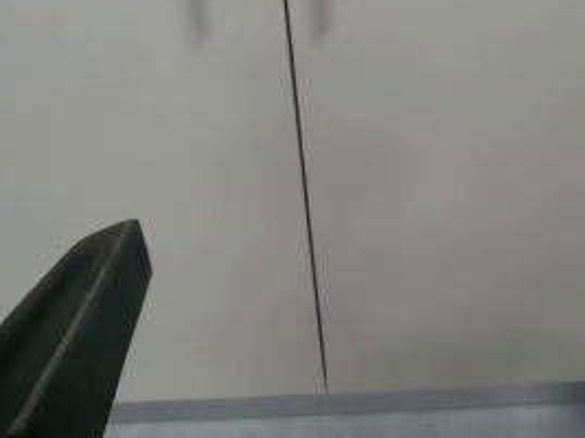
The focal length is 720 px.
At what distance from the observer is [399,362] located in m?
0.71

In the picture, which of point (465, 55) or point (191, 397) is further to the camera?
point (191, 397)

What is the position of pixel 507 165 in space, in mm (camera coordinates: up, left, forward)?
(43, -170, 552)

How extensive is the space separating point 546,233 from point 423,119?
161 millimetres

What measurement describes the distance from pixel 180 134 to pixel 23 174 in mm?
133

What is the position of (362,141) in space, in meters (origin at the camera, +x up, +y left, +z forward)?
(0.059, -0.055, 0.545)

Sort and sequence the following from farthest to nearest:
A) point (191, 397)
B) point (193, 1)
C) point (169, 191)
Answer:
1. point (191, 397)
2. point (169, 191)
3. point (193, 1)

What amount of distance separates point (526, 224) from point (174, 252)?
0.30 m

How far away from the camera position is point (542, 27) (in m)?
0.48

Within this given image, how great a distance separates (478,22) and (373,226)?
19.0cm

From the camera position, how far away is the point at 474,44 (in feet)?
1.61

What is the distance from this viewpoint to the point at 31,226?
2.012 feet

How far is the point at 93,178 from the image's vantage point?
1.895 feet

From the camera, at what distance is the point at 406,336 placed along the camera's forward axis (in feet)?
2.24

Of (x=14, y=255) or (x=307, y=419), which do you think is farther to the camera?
(x=307, y=419)

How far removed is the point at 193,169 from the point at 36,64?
131 millimetres

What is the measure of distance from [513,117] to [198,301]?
0.32m

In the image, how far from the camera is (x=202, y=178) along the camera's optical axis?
574mm

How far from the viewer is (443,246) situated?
0.61m

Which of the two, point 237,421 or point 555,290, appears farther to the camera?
point 237,421

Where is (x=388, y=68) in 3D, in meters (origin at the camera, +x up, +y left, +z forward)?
(0.106, -0.069, 0.507)

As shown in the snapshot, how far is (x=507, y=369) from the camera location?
2.330 ft

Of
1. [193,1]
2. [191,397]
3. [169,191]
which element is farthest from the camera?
[191,397]
